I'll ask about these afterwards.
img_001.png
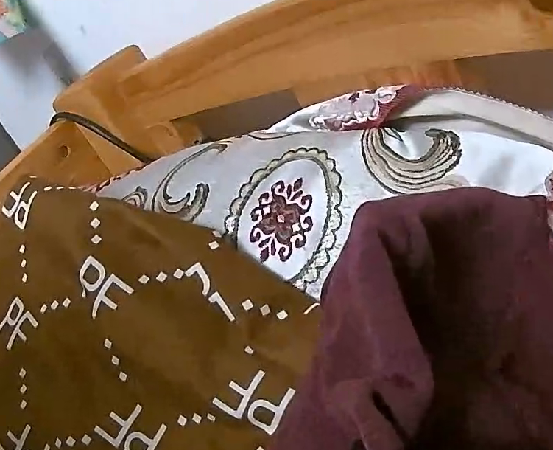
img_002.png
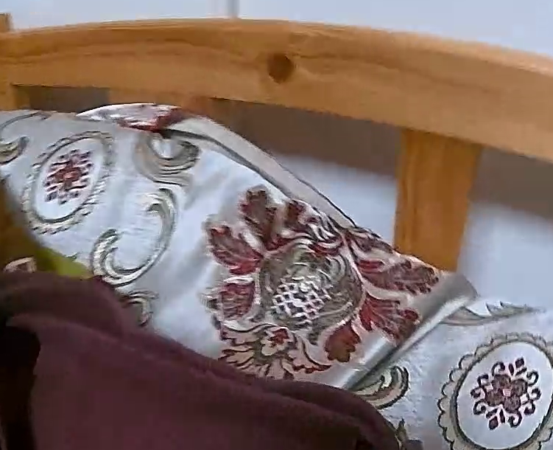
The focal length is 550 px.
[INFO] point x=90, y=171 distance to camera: 0.37 m
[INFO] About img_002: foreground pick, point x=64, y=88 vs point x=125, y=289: point x=125, y=289
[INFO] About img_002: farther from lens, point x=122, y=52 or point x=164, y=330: point x=122, y=52
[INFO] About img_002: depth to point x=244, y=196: 0.36 m
